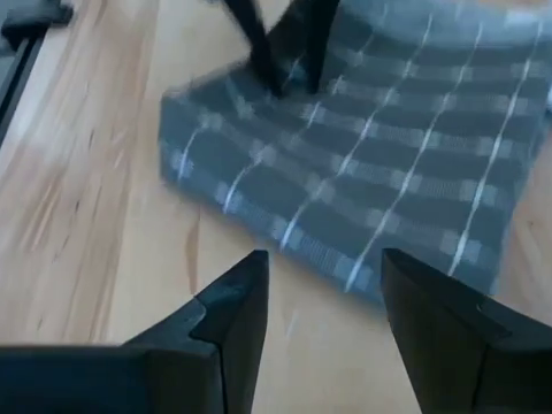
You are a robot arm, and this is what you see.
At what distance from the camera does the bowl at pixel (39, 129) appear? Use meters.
not in view

The grey checked towel at pixel (385, 150) — depth? Use meters.
0.213 meters

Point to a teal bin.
teal bin not found

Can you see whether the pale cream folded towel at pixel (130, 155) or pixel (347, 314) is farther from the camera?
no pale cream folded towel visible

What depth would a depth sensor at the camera report for pixel (434, 347)? Use meters.
0.074 meters

Next, the distance between pixel (513, 244) and pixel (346, 106). Use meters.
0.125 meters

